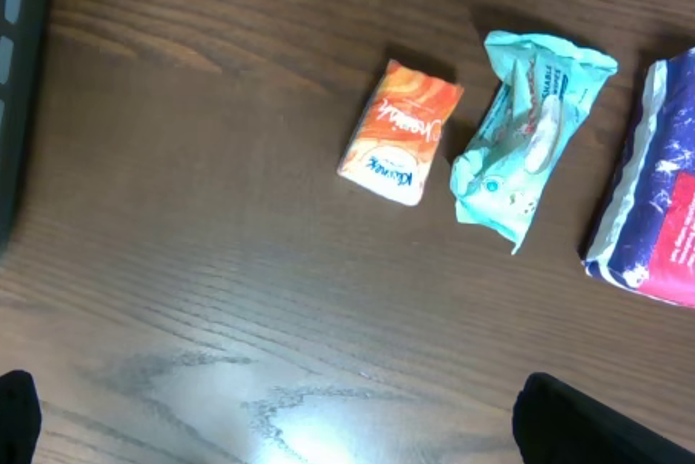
If this image were projected onto a thin screen and watched from in front of the screen, would the teal wrapper packet located at (551, 72) appear to the right or left of the little orange packet located at (415, 100)? Right
Along the image's horizontal, which way should someone push the teal wrapper packet located at (551, 72) to move it toward the little orange packet located at (415, 100), left or right? Left
